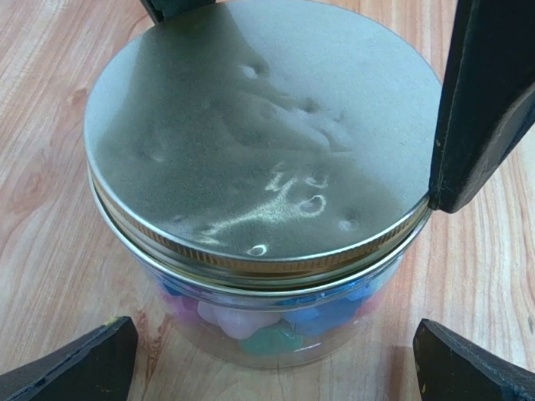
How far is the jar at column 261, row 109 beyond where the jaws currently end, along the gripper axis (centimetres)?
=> 1.4
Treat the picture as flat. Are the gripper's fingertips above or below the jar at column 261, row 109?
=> below
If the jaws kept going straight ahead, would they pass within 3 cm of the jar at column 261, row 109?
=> no
